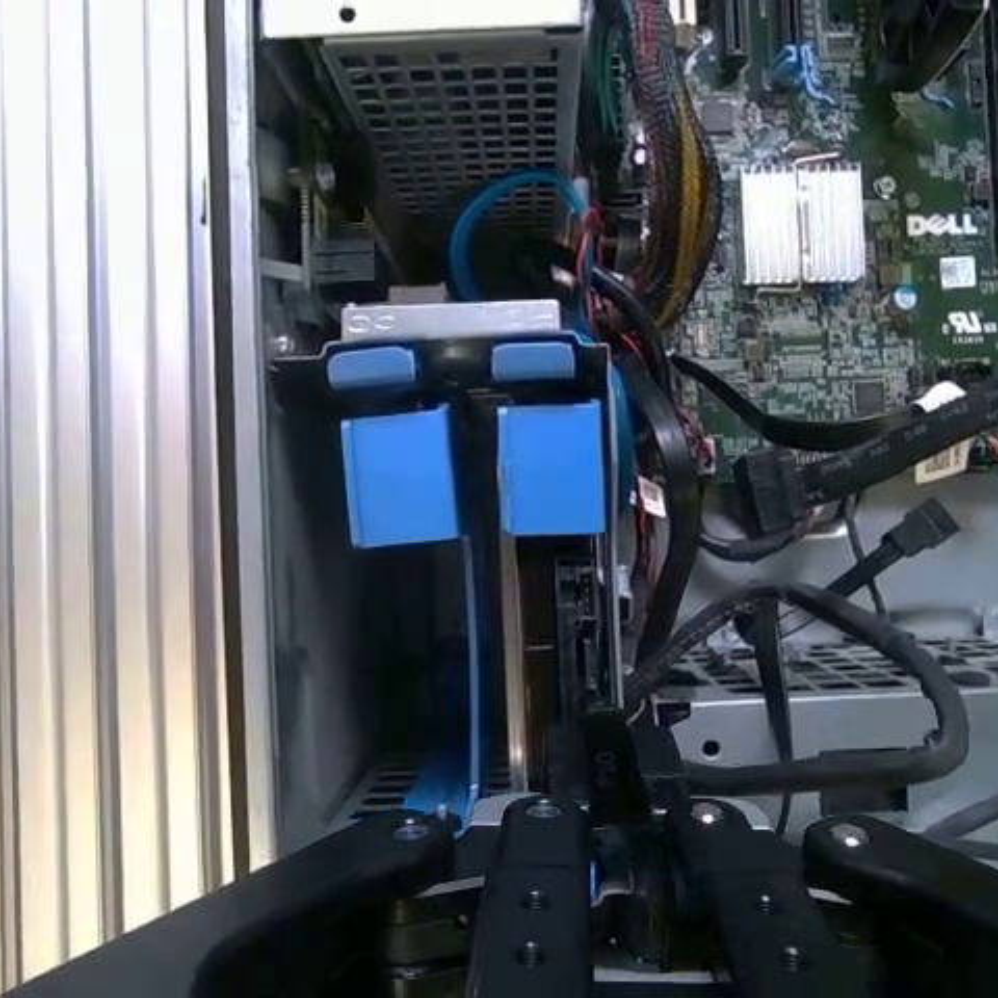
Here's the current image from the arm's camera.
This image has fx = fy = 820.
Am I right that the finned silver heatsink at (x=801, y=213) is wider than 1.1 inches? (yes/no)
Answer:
yes
